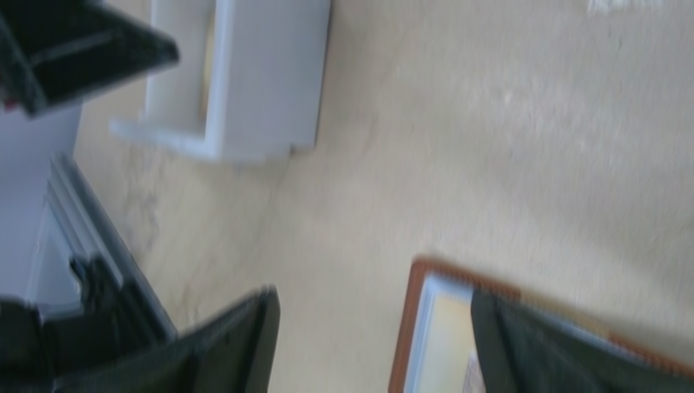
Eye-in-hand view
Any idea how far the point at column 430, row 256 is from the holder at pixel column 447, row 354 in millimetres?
roughly 53 mm

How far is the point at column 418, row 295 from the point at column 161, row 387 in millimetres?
roughly 184 mm

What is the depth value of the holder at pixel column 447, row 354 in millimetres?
roughly 214 mm

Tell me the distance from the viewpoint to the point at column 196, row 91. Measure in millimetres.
roughly 396 mm

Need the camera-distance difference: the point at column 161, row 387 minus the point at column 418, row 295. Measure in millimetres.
roughly -171 mm

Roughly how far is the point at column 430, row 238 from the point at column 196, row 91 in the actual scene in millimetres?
roughly 249 mm

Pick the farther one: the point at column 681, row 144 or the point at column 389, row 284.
the point at column 389, row 284

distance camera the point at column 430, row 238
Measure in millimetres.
roughly 247 mm

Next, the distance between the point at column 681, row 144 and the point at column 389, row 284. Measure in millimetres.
roughly 159 mm

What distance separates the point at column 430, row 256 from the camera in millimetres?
roughly 247 mm

